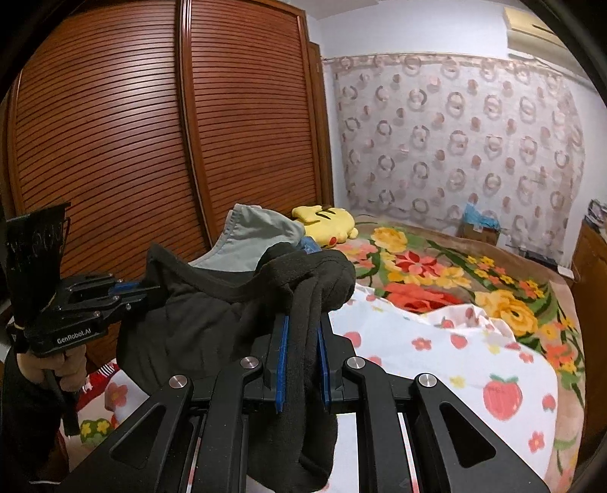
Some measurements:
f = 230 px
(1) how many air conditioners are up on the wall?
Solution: just one
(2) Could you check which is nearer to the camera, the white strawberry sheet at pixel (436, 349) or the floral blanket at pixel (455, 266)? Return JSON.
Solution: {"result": "white strawberry sheet"}
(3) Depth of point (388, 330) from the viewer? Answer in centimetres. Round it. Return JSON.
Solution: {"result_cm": 33}
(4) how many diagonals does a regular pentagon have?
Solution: five
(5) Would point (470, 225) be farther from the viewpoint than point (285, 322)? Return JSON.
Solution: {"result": true}
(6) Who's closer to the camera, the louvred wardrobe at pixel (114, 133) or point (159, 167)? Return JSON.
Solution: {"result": "louvred wardrobe at pixel (114, 133)"}
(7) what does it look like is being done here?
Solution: a dark piece of clothing is being held up by grippers over the bed, maybe to fold or sort it.
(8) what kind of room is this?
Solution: it looks like a bedroom with a bed and a big wooden wardrobe.
